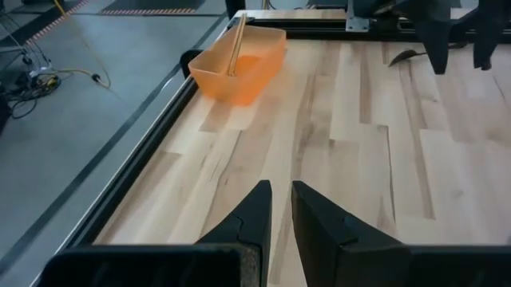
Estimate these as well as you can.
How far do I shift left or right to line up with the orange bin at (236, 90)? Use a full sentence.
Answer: Lining my fingers up with the orange bin at (236, 90) takes a sideways move of 4.8 centimeters left.
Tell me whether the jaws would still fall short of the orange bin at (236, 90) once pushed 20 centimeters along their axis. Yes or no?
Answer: yes
